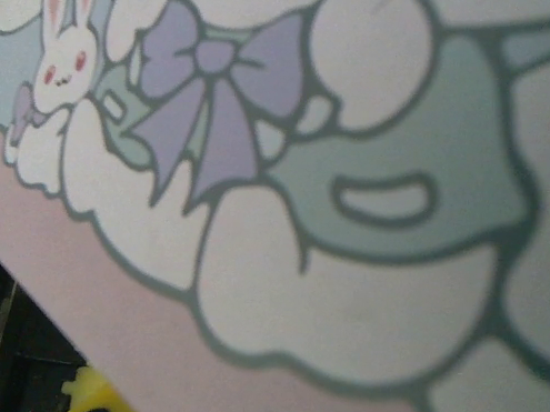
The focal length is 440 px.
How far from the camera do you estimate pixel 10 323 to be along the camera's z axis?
123 mm

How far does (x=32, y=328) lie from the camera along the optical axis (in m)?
0.124

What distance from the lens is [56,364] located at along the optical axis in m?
0.121

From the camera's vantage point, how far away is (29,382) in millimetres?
121

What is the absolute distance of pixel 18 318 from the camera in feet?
0.406

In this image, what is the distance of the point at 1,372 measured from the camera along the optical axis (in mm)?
119

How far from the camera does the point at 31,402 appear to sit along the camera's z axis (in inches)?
4.74

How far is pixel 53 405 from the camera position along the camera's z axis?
11.9 centimetres
